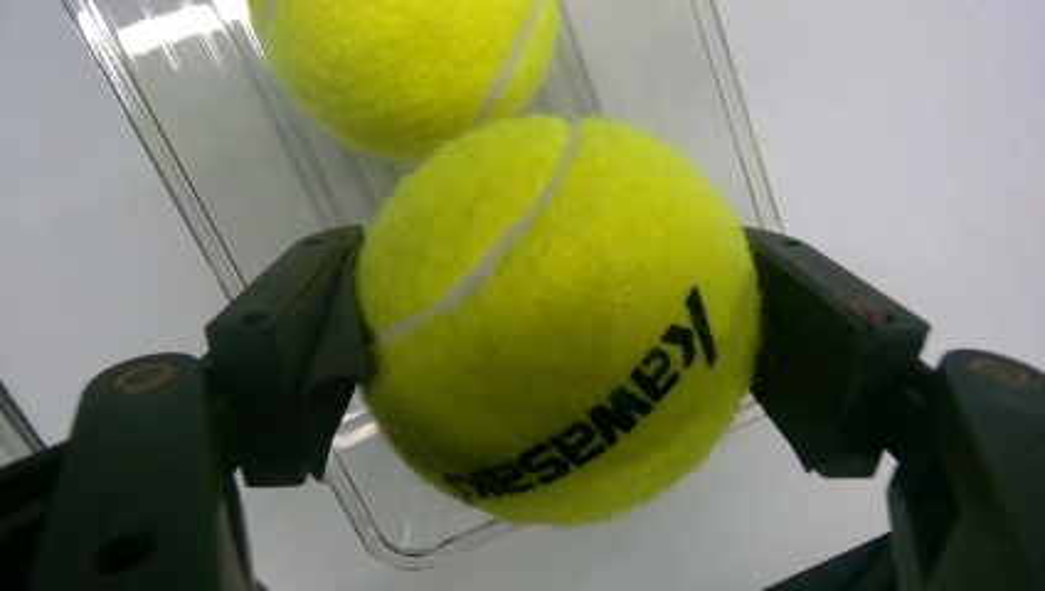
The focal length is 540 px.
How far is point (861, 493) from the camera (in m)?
0.21
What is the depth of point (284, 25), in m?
0.10
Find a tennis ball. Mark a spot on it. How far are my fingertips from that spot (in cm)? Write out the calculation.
Where the fingertips would meet: at (546, 272), depth ≈ 10.8 cm
Tennis ball: at (555, 289), depth ≈ 5.9 cm
Forward = object depth − fingertip depth = 5.9 − 10.8 = -4.9 cm
Right of the fingertips ≈ -0.1 cm
Down from the fingertips ≈ 0.4 cm
Total distance = √(forward² + right² + down²) = √((-4.9)² + (-0.1)² + 0.4²) = 4.9 cm
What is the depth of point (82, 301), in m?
0.16
